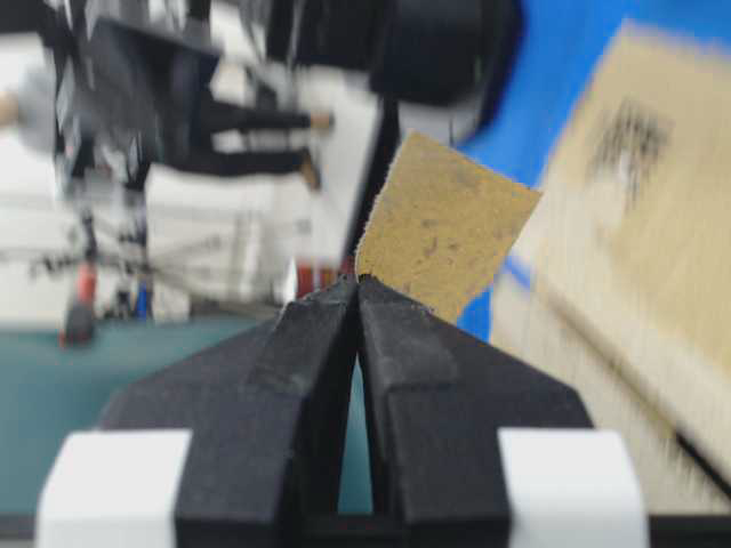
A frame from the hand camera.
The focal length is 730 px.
**Guess how far the point at (452, 66) is from the lens. (Unit: cm) A rough figure will do. Write numbers in words.**
Forty-six centimetres

**How far from the point at (430, 59) is the point at (66, 509), in cm? A rough figure will do. Write numbers in words.**
Forty-three centimetres

**Is the point at (728, 438) nearer the camera than the point at (62, 531) is? Answer yes or no.**
No

**How far is the point at (452, 66) located from the point at (441, 31), in cm? A rough figure will do. Write numbers in words.**
Two centimetres

**Is the point at (517, 270) further back in the scene than the point at (441, 31)? Answer yes or no.**
No

